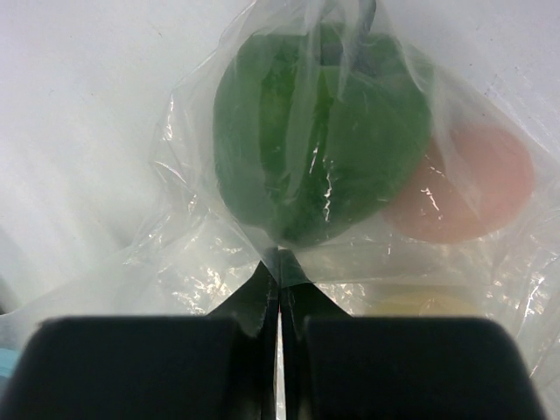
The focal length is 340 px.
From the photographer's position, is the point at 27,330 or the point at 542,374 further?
the point at 27,330

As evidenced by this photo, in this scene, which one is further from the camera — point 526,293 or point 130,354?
point 526,293

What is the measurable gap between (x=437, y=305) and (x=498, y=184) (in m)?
0.07

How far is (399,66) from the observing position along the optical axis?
15.4cm

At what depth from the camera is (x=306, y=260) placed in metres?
0.19

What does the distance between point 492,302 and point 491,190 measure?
5.7cm

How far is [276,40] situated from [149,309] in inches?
7.59

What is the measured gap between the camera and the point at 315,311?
0.08 metres

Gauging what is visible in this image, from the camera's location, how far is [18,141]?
0.24 metres

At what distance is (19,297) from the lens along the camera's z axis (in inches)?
10.82

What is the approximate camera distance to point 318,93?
0.399 feet

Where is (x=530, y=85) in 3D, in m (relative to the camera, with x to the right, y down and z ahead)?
(0.108, -0.056, 0.147)

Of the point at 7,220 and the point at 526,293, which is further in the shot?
the point at 7,220

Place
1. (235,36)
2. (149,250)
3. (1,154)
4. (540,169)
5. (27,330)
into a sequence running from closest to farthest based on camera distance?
(540,169) → (235,36) → (149,250) → (1,154) → (27,330)

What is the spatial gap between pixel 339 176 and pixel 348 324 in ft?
0.32

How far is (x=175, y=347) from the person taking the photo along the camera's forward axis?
3.3 centimetres

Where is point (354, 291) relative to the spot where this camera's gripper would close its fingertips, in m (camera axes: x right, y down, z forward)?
(0.041, 0.024, 0.040)

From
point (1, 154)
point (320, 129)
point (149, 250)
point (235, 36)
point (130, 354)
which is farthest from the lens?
point (1, 154)

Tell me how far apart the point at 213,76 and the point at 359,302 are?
0.15 metres

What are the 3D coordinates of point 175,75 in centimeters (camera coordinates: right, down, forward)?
(-6.2, -7.9, 19.5)

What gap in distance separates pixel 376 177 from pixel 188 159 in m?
0.12

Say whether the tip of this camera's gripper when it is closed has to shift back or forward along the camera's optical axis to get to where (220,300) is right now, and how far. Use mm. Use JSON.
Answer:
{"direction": "forward", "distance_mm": 69}

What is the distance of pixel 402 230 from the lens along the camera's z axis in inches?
6.97

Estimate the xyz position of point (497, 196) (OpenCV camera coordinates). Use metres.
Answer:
(0.101, -0.008, 0.161)

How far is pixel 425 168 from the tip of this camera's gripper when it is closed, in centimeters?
8.4

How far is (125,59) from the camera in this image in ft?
0.66

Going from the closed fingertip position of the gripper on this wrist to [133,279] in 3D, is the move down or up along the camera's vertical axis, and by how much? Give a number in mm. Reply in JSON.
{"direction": "down", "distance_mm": 26}
